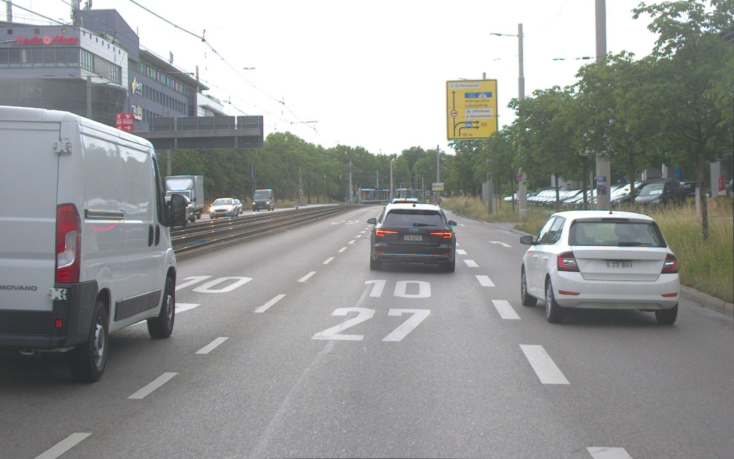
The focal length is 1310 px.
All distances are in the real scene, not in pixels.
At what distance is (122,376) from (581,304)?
21.2 feet

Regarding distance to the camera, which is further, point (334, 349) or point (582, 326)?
point (582, 326)

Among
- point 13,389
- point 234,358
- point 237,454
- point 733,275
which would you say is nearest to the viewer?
point 237,454

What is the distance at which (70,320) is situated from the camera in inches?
372

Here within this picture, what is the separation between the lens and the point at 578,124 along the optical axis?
46085mm

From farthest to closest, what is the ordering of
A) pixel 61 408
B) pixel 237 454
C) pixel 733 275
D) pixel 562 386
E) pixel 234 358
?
1. pixel 733 275
2. pixel 234 358
3. pixel 562 386
4. pixel 61 408
5. pixel 237 454

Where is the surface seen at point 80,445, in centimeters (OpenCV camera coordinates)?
(-178, 138, 823)

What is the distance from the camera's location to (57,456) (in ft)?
26.0

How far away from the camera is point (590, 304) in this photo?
51.8 ft

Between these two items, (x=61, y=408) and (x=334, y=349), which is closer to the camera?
(x=61, y=408)

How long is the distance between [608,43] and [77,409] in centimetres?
3643

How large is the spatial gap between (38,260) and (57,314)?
400 millimetres

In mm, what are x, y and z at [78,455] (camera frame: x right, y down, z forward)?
(-1753, 1404, 8033)

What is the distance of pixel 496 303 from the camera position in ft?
64.8

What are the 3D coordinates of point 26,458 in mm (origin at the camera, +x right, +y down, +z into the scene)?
(-2010, 1379, 7783)

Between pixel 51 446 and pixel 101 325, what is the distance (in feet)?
7.88

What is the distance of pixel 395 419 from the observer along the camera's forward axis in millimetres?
9631

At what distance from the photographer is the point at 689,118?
91.0 feet

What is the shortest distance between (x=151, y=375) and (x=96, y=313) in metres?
2.16

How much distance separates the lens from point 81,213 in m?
9.77

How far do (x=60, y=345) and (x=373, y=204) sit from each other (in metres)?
17.1

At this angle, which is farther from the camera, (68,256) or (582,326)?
(582,326)

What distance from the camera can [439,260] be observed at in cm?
2605
